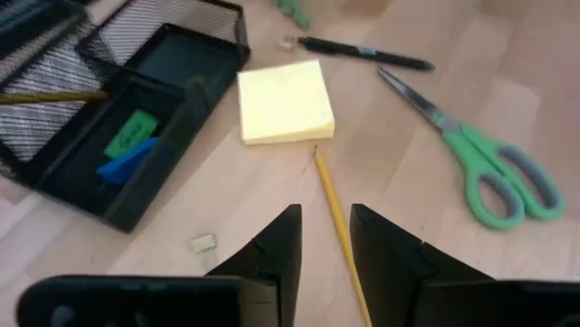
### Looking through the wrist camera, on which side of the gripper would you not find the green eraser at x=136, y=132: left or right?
right

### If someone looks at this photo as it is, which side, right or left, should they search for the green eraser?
left

